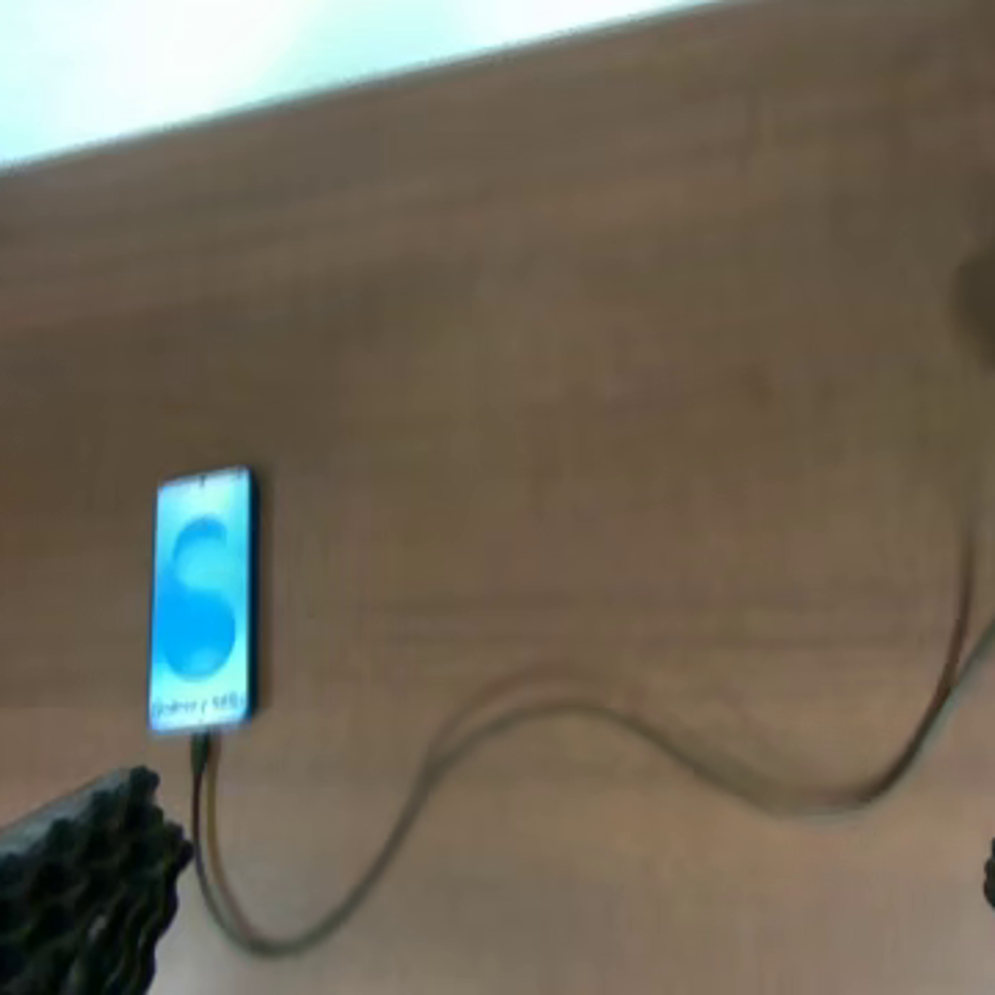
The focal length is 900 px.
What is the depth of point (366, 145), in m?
0.63
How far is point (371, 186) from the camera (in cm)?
61.5
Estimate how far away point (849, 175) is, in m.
0.52
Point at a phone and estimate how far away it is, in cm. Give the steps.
Pixel: (203, 576)
Edges: (201, 728), (204, 474)
Size in pixels = √((204 − 201)² + (728 − 474)²) = 254 px
Real size ≈ 15.9 cm
Distance from the camera = focal length × real size ÷ size in pixels = 900 × 15.9 ÷ 254 = 56.3 cm
